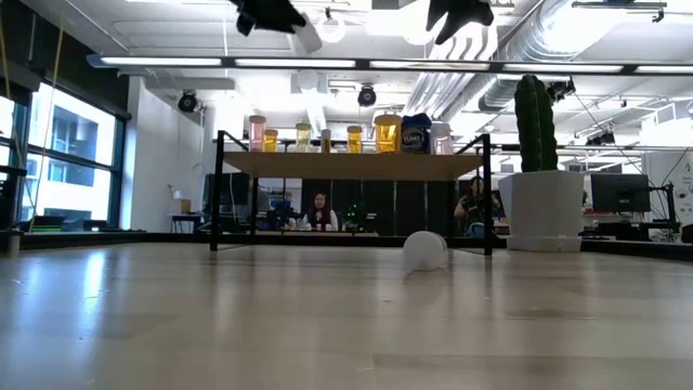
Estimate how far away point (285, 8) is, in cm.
57.2
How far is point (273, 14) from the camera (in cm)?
55.8
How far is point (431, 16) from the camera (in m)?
0.53
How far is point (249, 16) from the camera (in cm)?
60.2
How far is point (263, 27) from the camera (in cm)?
60.9
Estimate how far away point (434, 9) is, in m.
0.53
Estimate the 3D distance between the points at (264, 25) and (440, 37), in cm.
29.4
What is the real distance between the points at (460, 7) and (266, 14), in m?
0.31
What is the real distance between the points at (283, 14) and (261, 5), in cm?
6.3
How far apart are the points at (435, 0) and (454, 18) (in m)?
0.05
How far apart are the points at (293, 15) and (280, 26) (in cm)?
3.9
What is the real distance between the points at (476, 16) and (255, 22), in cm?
36.9
